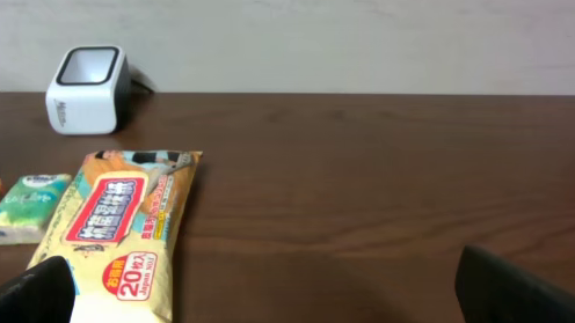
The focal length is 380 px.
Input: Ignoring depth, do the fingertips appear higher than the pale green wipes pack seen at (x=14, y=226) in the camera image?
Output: No.
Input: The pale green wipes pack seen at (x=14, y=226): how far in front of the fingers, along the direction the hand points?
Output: 7.3 inches.
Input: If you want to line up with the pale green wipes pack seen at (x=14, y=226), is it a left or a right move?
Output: Left.
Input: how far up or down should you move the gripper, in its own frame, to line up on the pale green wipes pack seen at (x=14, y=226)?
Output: 4.6 inches down.
